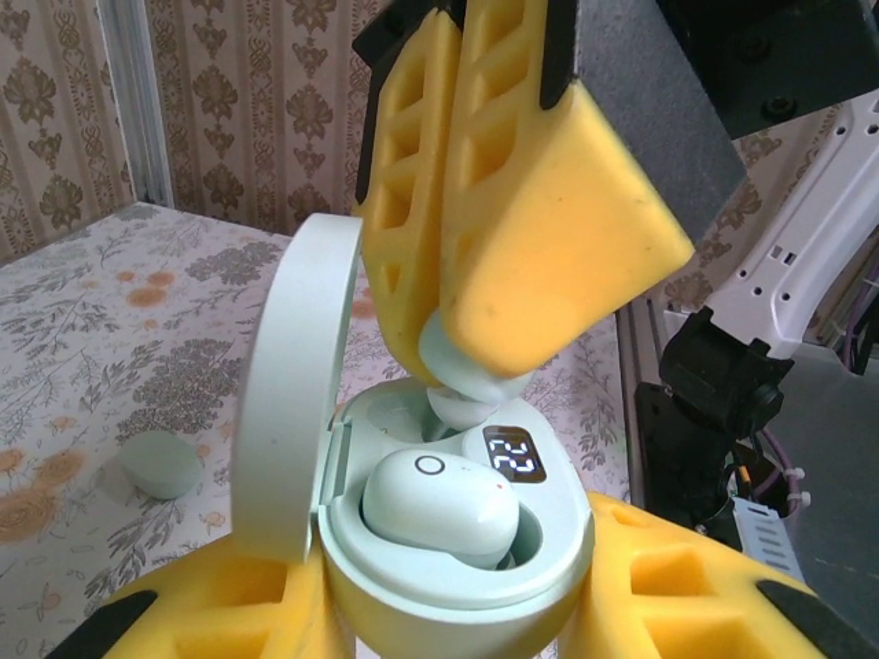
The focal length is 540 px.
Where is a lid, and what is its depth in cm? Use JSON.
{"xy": [291, 374], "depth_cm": 5.7}
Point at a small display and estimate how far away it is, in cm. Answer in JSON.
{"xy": [511, 446], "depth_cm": 8.9}
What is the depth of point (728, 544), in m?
0.422
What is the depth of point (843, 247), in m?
0.354
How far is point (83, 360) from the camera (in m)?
0.497
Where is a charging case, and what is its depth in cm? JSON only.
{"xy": [304, 456], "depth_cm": 6.0}
